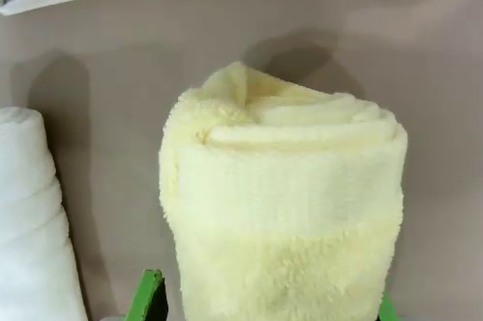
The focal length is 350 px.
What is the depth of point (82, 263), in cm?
21.5
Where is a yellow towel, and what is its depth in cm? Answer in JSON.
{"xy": [286, 235], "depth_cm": 8.1}
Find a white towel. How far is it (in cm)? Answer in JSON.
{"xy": [10, 216], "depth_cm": 14.5}
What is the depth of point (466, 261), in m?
0.144
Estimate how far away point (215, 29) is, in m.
0.141
